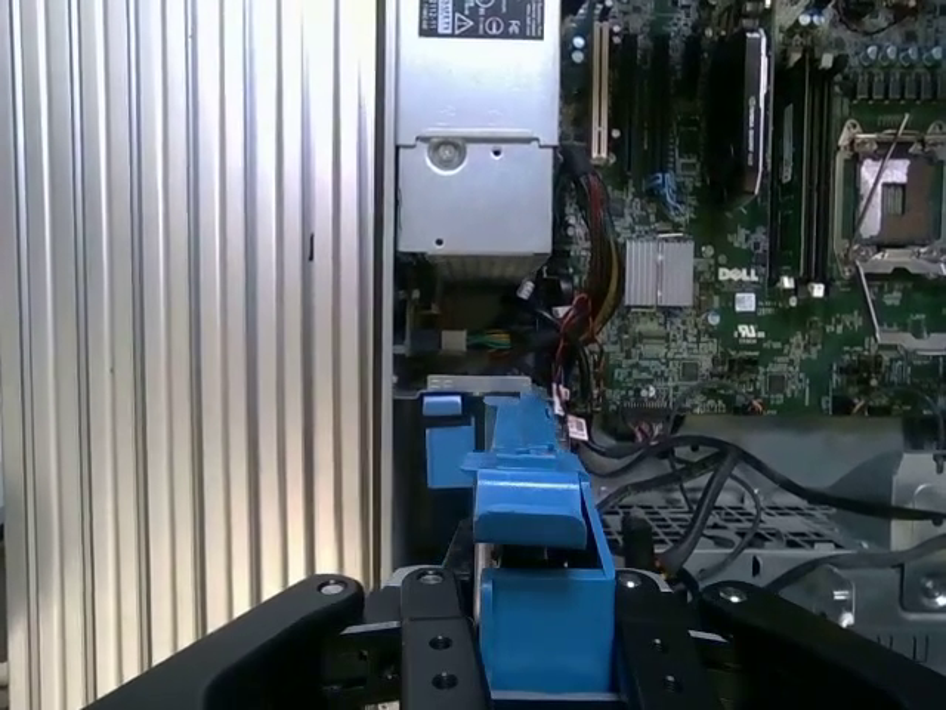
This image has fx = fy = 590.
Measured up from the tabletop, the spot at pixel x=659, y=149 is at 2.5cm.
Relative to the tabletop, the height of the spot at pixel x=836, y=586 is 14.8cm.
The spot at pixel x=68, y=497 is 0.0cm above the tabletop.
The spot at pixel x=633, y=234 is 1.7cm above the tabletop.
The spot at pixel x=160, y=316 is 0.0cm above the tabletop.
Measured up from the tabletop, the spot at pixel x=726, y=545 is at 8.6cm.
